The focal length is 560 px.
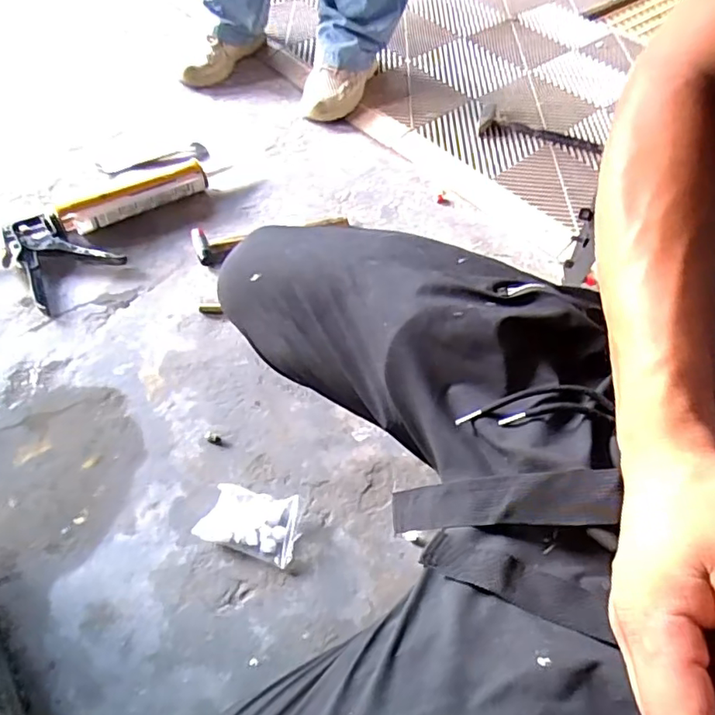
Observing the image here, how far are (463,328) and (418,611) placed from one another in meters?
0.19

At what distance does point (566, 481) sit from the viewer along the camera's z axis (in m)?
0.34

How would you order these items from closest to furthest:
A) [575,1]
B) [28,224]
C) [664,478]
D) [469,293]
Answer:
[664,478] → [469,293] → [28,224] → [575,1]

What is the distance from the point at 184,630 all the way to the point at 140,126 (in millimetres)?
921

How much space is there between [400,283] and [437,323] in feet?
0.16

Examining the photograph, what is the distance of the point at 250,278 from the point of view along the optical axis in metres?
0.52

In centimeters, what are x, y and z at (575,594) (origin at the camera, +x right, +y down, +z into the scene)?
(12.8, 13.8, 32.6)

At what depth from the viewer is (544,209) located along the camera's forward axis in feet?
3.16

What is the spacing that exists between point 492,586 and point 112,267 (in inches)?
29.04

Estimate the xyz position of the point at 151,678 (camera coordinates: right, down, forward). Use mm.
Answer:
(-195, 303, 526)

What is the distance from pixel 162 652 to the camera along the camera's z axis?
0.54 m

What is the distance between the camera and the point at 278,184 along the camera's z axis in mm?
973

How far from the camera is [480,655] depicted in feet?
0.99

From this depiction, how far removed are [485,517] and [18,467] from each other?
22.19 inches

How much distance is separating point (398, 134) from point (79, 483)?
2.695 ft

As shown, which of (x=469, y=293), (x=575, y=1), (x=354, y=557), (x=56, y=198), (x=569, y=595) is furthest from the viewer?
(x=575, y=1)

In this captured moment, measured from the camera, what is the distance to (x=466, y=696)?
0.29 meters

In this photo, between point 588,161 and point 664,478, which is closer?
point 664,478

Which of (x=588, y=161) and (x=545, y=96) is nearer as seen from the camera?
(x=588, y=161)

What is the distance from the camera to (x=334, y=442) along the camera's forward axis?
678 mm

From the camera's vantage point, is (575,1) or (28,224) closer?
(28,224)

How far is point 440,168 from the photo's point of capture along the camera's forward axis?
1.01 meters

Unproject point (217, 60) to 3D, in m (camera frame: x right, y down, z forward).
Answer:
(-0.298, -0.634, 1.188)
